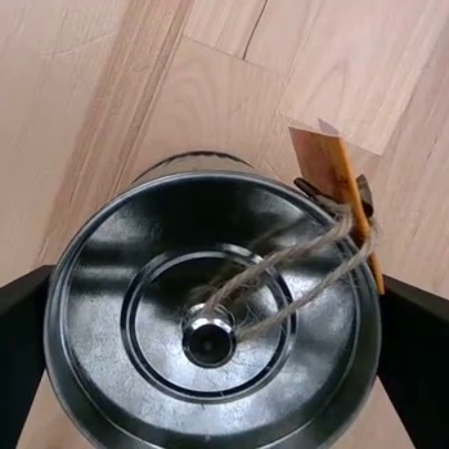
Question: If a grasp were aimed at the exact centre of this view, on which side of the gripper would the twine-tied wooden tag at column 336, row 191 be, left or right?
Answer: right

Question: Which way does the twine-tied wooden tag at column 336, row 191 travel if it's shoved outward, away from the photo's middle, right or left?
Answer: right

